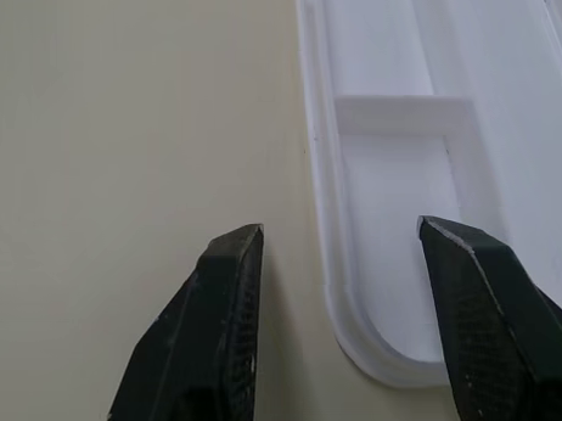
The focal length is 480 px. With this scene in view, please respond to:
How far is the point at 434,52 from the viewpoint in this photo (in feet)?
0.42

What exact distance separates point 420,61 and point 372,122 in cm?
2.5

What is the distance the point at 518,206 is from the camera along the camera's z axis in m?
0.12

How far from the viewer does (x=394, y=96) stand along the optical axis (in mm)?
121

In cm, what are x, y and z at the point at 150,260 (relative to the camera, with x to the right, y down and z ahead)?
(-2.8, 1.1, 10.3)

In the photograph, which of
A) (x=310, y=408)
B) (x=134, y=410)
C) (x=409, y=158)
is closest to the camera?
(x=134, y=410)

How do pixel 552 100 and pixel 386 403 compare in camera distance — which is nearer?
pixel 386 403

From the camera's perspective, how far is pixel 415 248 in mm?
108

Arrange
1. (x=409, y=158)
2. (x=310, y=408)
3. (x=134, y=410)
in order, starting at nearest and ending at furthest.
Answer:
1. (x=134, y=410)
2. (x=310, y=408)
3. (x=409, y=158)

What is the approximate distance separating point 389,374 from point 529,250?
46mm

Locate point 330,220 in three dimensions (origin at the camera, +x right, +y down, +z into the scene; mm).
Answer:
(11, 2, 106)

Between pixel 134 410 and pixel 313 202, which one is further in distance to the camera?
pixel 313 202

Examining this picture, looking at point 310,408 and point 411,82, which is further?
point 411,82

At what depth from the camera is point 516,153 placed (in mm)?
119

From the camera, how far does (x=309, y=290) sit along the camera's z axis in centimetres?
10.2

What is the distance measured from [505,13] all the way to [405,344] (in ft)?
0.33

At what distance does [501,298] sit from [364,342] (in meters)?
0.04

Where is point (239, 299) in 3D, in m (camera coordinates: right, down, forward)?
(-0.006, 0.014, 0.074)

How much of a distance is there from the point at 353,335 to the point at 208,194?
44mm

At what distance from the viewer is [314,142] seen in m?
0.11

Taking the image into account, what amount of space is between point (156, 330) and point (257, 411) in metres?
0.04

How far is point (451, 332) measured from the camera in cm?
8.1

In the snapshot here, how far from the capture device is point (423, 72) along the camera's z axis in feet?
0.41
